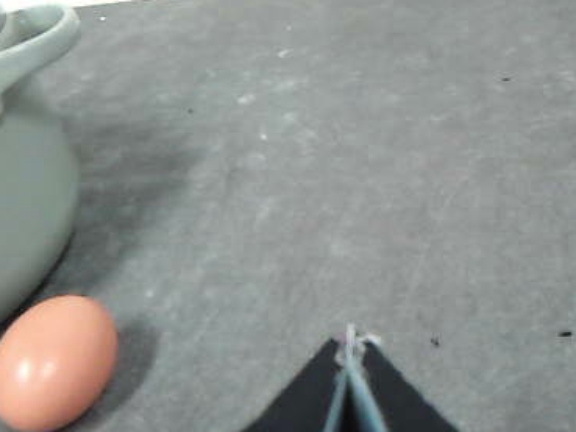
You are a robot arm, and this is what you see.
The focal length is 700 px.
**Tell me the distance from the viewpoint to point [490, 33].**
21.1 in

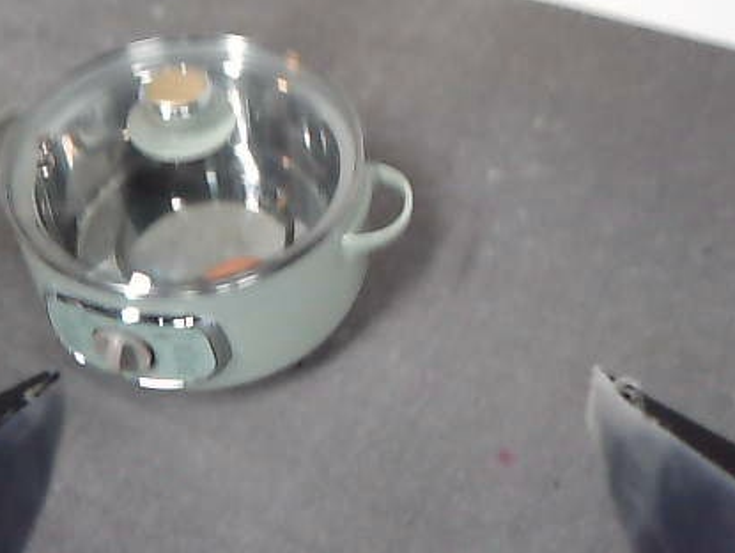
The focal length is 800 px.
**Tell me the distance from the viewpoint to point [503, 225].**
26.4 in

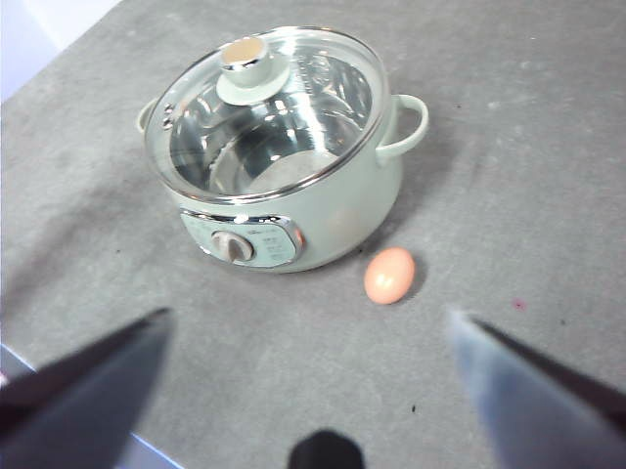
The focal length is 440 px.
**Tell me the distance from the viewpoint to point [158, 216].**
22.1 in

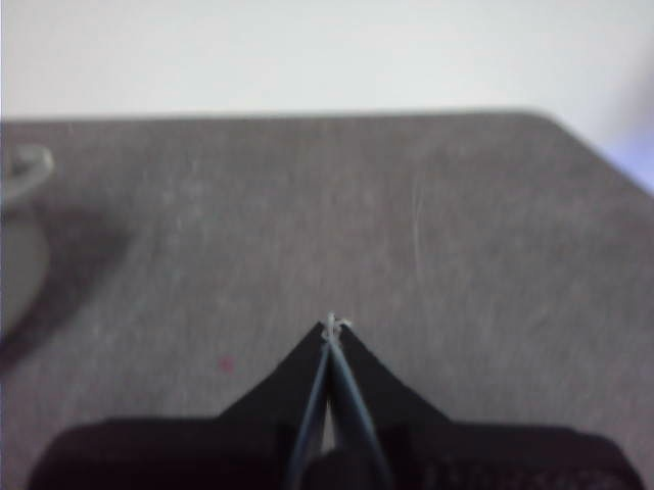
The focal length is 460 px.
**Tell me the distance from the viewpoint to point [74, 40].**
26.6 in

